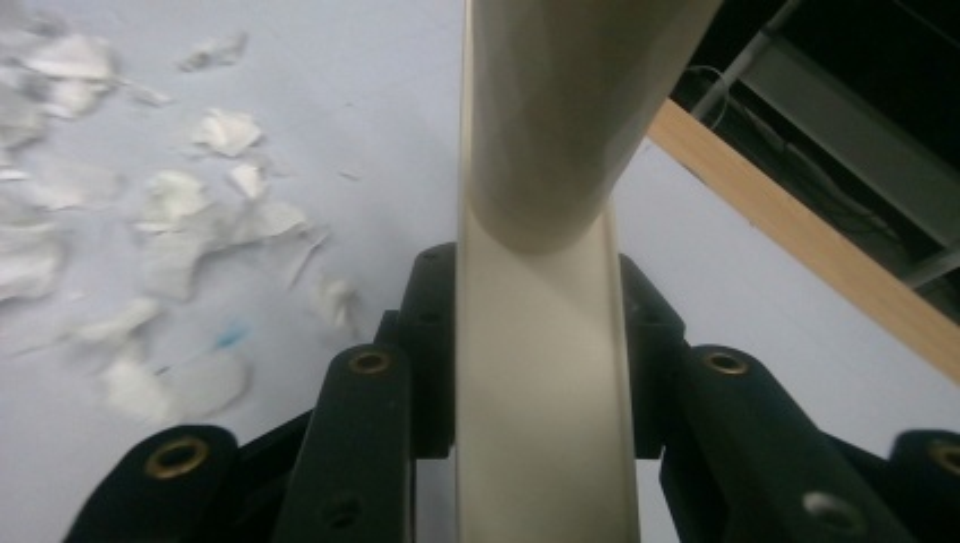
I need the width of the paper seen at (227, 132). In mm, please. 25 mm
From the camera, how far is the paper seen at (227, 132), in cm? 22.7 cm
